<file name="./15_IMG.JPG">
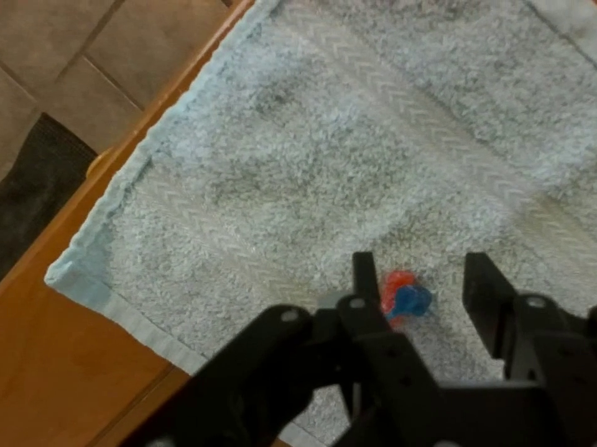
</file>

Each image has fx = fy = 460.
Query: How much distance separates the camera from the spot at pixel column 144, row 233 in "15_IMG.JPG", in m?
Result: Roughly 0.212 metres
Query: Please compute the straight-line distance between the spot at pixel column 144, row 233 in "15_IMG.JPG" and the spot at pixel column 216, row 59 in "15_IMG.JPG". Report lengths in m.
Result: Roughly 0.083 metres
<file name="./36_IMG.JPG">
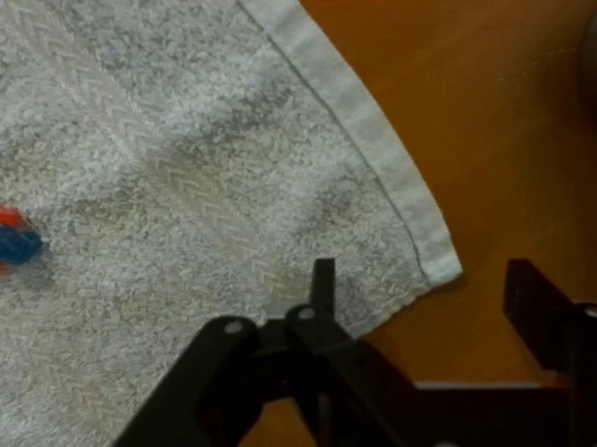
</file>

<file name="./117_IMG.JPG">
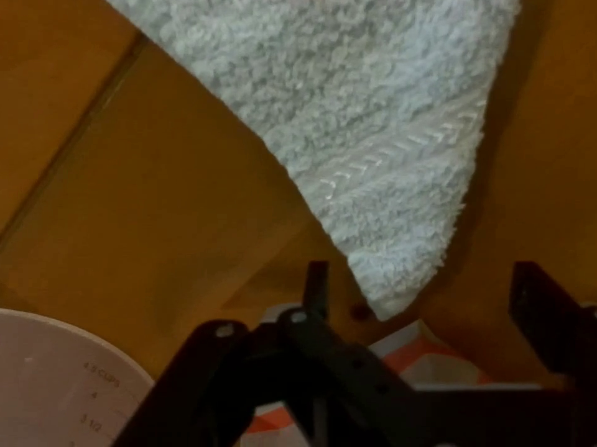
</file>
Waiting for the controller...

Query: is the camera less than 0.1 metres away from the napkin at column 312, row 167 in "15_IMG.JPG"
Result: No
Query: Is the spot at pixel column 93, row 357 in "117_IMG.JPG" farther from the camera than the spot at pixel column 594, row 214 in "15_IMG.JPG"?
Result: Yes
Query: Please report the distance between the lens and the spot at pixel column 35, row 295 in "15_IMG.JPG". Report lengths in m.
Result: Roughly 0.233 metres
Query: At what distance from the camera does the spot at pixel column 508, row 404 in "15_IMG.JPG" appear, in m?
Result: Roughly 0.087 metres
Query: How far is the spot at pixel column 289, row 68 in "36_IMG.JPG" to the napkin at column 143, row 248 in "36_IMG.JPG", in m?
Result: Roughly 0.086 metres
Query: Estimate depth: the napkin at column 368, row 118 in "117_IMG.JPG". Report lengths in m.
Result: Roughly 0.135 metres
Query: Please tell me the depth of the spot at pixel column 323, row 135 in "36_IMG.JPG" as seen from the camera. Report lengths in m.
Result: Roughly 0.164 metres
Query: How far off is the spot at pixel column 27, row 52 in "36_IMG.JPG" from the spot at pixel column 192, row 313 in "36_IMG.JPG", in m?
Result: Roughly 0.108 metres
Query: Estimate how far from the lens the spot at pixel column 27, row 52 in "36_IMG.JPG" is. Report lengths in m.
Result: Roughly 0.164 metres
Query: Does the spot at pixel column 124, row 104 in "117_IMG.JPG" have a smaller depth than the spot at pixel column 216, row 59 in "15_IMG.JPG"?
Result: Yes
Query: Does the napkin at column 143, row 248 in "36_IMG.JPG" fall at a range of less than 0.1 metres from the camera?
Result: No
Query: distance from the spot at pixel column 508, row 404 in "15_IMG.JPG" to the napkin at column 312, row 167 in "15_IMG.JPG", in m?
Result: Roughly 0.128 metres
